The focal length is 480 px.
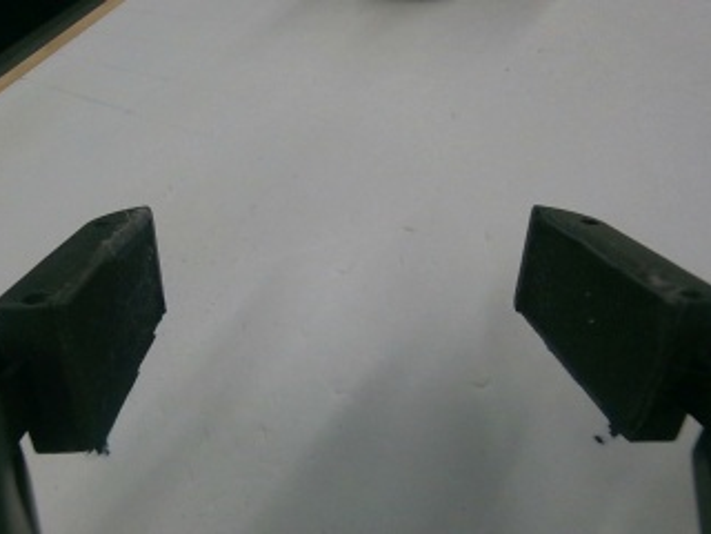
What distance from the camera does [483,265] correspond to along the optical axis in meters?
0.146

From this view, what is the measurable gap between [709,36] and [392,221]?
0.434ft

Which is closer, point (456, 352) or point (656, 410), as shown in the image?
point (656, 410)

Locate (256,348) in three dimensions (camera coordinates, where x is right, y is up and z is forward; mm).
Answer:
(-31, -25, 147)

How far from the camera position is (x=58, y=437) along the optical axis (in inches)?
2.78

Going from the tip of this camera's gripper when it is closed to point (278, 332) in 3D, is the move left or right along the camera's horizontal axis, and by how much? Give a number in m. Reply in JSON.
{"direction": "left", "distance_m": 0.020}

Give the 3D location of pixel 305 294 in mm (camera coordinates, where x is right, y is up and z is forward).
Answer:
(-16, -9, 155)

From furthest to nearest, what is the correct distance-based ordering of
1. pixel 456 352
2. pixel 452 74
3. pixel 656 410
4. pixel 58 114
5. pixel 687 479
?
1. pixel 58 114
2. pixel 452 74
3. pixel 456 352
4. pixel 687 479
5. pixel 656 410

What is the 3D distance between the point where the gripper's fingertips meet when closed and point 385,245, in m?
0.053

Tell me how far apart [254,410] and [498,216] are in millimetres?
95

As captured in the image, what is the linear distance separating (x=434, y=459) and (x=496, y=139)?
11.3 cm

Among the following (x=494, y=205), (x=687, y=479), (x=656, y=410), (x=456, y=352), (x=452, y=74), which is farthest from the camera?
(x=452, y=74)

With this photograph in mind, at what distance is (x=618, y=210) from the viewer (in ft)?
0.482

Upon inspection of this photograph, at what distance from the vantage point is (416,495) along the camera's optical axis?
11.3 cm

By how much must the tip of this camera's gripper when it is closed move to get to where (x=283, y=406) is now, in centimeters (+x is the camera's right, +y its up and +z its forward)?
(-1.6, -4.3, 2.6)

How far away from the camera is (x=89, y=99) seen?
0.283 meters

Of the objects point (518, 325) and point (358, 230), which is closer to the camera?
point (518, 325)

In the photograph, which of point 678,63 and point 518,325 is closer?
point 518,325

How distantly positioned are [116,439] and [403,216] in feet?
0.375

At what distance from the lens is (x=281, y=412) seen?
0.133 metres

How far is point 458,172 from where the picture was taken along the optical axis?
0.171 m

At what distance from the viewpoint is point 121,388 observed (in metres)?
0.083

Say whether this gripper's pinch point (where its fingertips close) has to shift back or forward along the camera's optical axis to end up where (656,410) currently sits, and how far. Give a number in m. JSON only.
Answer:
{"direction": "back", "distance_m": 0.030}

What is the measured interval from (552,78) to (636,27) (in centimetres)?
4.0

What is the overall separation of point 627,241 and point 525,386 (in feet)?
0.158

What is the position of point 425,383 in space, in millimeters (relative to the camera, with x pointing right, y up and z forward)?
(18, -31, 129)

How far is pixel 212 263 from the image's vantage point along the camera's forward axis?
6.81 inches
